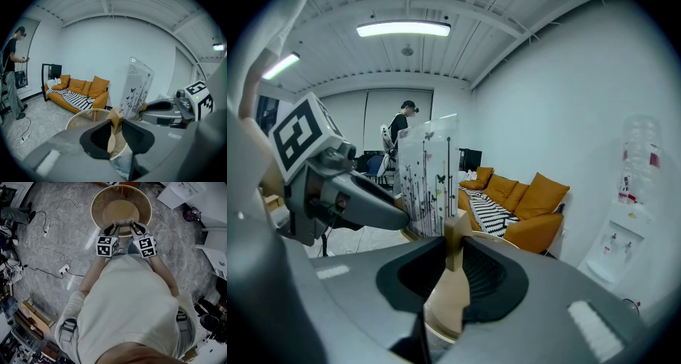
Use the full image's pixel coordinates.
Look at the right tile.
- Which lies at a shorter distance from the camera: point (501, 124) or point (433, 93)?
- point (501, 124)
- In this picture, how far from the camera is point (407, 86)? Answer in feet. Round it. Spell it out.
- seven feet
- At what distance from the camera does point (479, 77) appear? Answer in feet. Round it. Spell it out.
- six feet
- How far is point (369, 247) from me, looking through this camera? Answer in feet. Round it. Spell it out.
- three feet
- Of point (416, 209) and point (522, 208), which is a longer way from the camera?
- point (522, 208)
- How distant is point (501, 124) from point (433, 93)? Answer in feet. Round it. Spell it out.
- seven feet
